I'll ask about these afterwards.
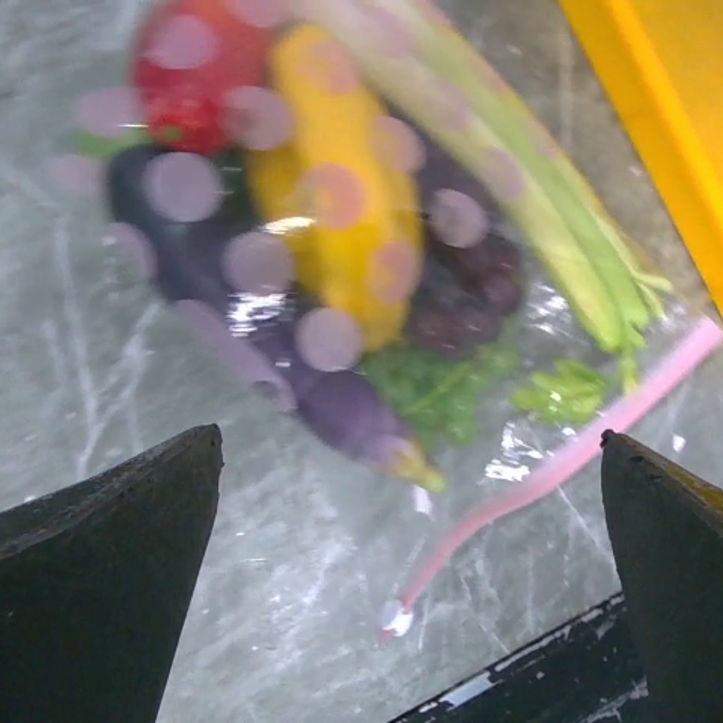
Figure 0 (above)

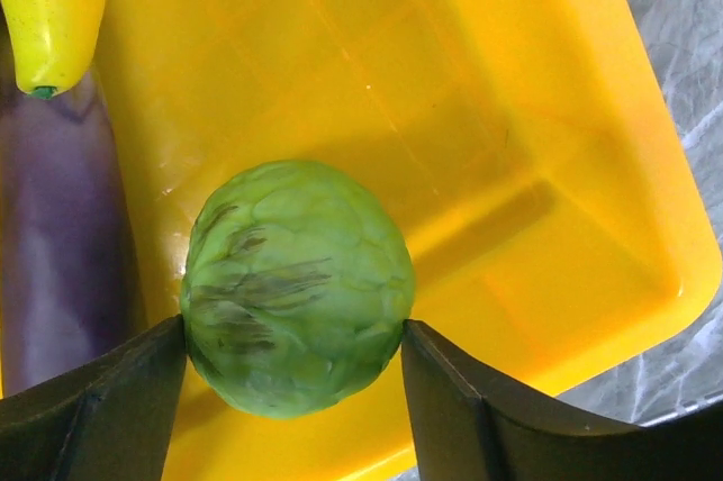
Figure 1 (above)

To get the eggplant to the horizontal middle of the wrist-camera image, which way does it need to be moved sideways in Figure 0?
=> Right.
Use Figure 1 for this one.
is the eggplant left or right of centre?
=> Left.
